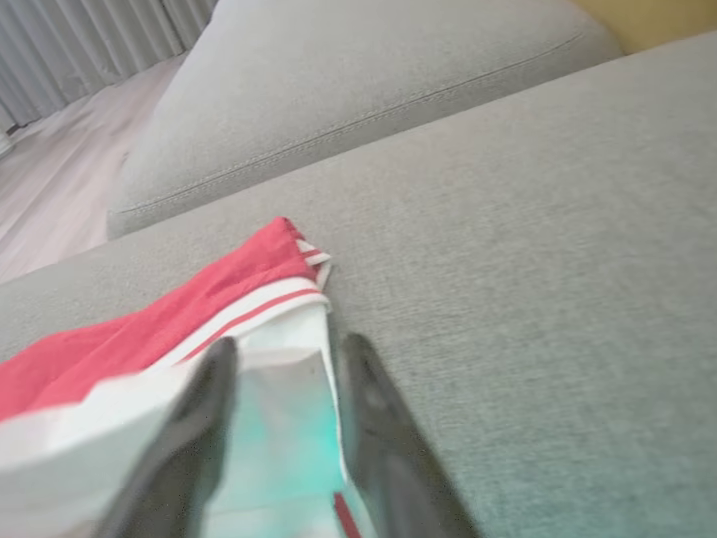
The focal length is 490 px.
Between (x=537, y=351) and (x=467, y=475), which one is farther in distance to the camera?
(x=537, y=351)

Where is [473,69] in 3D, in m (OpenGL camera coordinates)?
(0.099, 0.176, -0.471)

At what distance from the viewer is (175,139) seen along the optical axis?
54.1 centimetres

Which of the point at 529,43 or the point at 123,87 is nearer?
the point at 529,43

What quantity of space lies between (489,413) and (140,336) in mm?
137

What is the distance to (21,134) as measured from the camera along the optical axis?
10.391ft

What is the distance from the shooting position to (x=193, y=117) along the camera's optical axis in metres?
0.561

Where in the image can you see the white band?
(282,412)

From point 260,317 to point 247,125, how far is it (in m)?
0.380

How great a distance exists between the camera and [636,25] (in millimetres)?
492

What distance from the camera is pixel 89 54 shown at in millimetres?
3177

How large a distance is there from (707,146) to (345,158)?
0.627 feet

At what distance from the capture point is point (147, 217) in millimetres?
498

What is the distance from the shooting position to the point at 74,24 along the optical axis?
3.075 m

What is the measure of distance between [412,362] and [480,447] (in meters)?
0.036

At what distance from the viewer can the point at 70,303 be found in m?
0.274

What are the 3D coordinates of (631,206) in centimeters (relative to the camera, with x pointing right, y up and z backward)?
(9.8, 2.2, -19.6)

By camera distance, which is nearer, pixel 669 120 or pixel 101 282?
pixel 669 120
